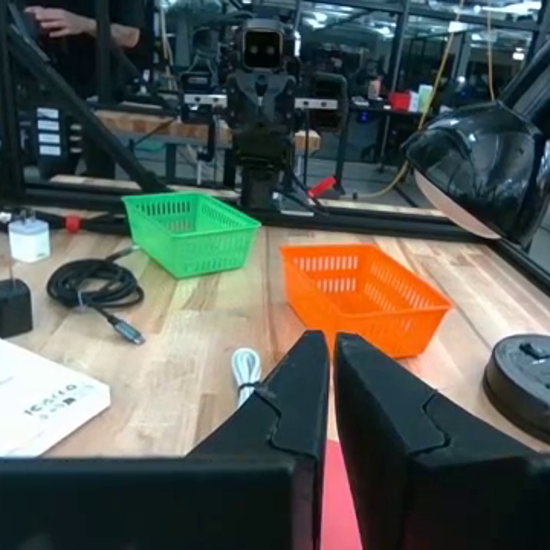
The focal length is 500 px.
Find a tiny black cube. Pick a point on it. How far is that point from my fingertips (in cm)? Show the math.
Where the fingertips would meet: pixel (340, 356), depth ≈ 10.9 cm
Tiny black cube: pixel (5, 295), depth ≈ 39.7 cm
Ahead = object depth - fingertip depth = 39.7 - 10.9 = 28.8 cm
Right of the fingertips ≈ -24.1 cm
Down from the fingertips ≈ 0.1 cm
Distance = sqrt(ahead^2 + right^2 + down^2) = sqrt(28.8^2 + (-24.1)^2 + 0.1^2) = 37.6 cm
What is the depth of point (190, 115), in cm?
58.5
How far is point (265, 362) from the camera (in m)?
0.42
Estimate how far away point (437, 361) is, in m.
0.45
